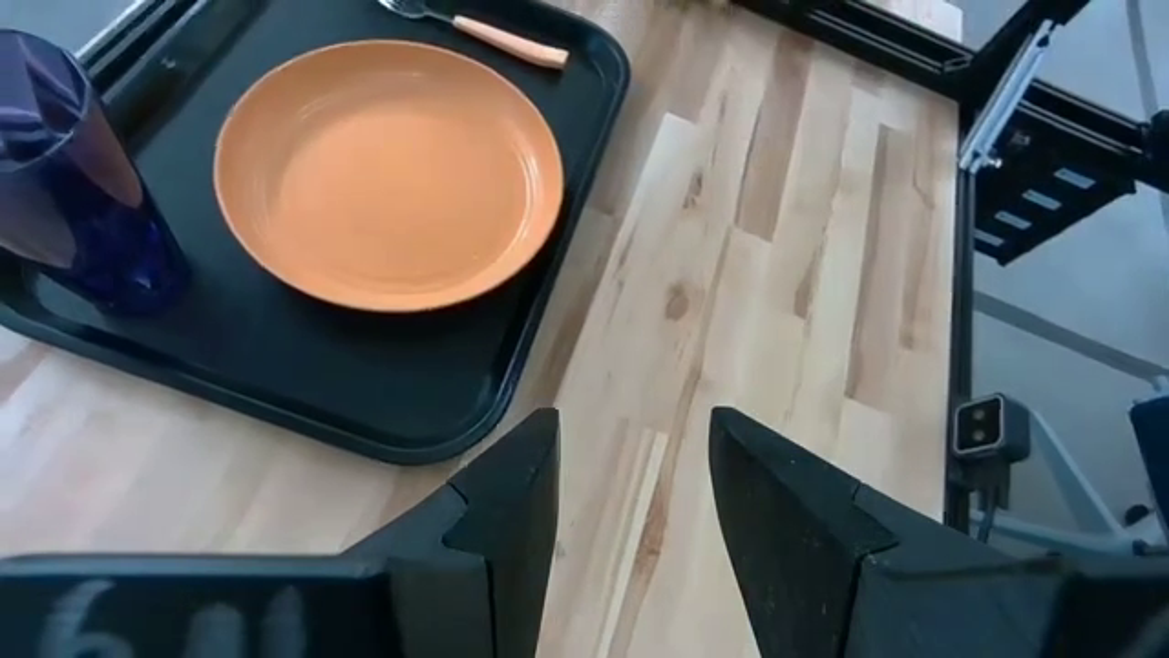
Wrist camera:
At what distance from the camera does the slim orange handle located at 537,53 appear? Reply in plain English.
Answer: The distance between the lens and the slim orange handle located at 537,53 is 55.5 centimeters.
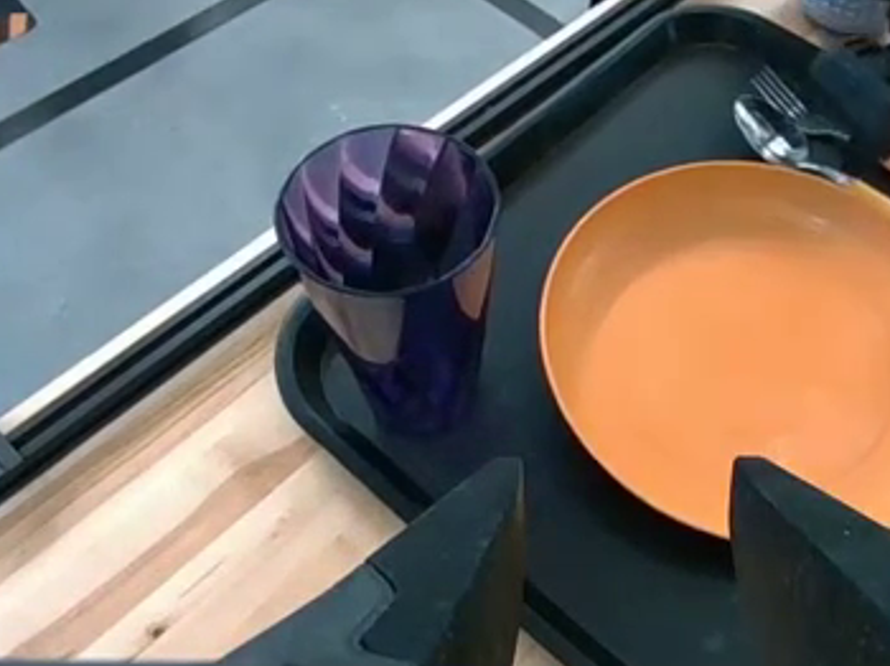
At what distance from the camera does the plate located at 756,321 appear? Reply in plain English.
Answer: The distance between the lens and the plate located at 756,321 is 50.6 centimeters.
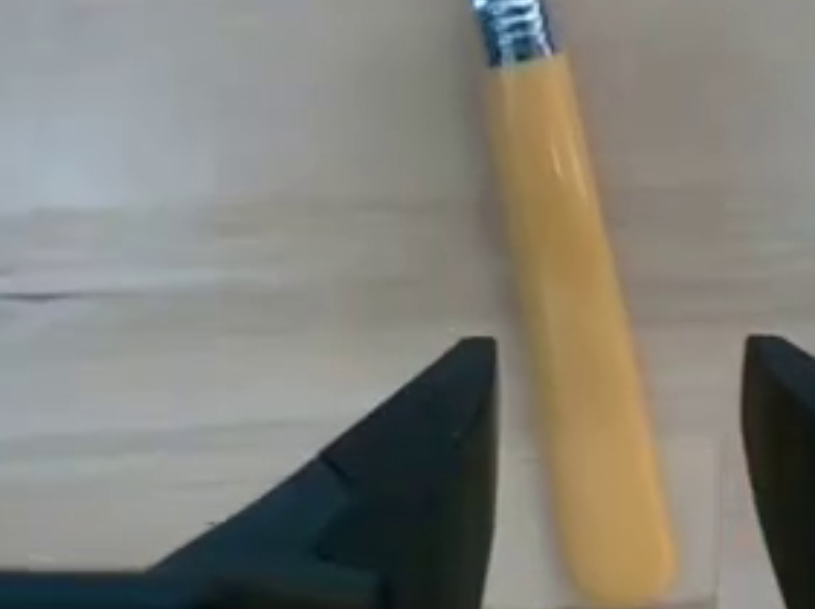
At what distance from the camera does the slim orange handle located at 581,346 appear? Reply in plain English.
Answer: The distance between the lens and the slim orange handle located at 581,346 is 15.7 centimeters.
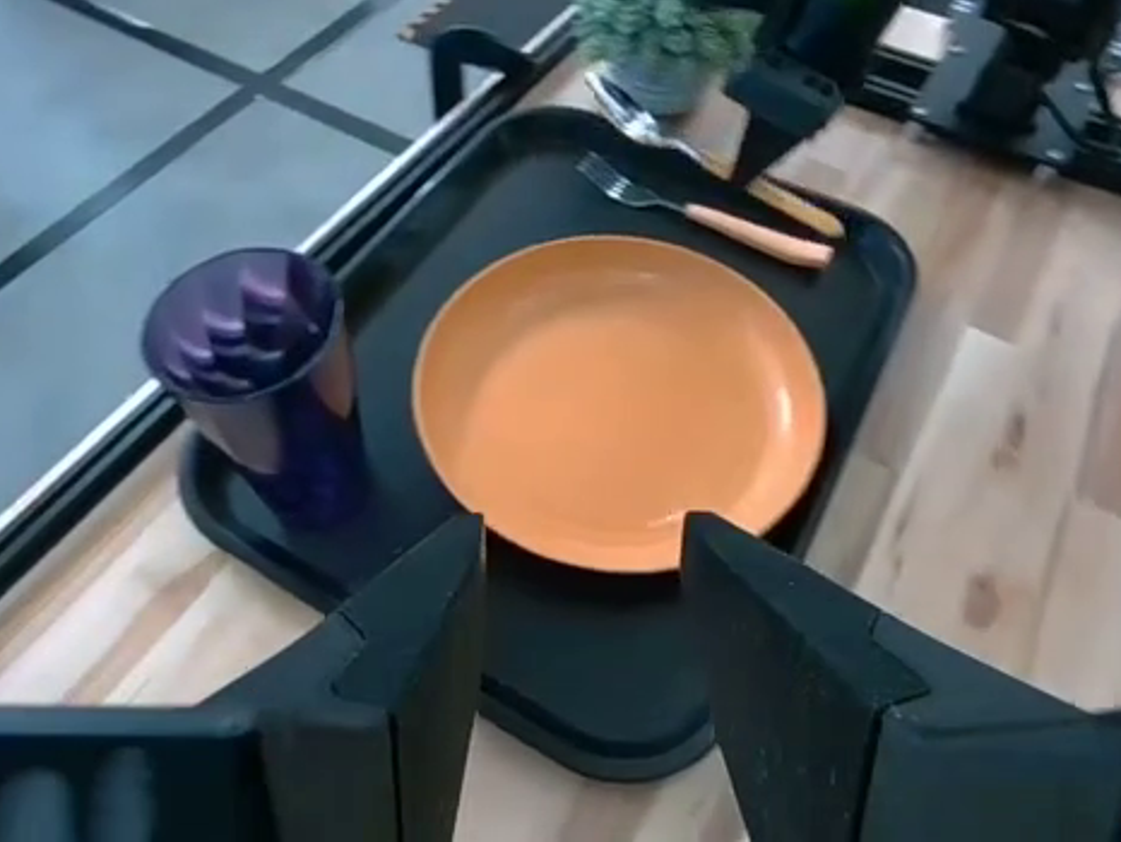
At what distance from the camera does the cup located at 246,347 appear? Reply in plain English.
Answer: The distance between the lens and the cup located at 246,347 is 38.3 centimeters.
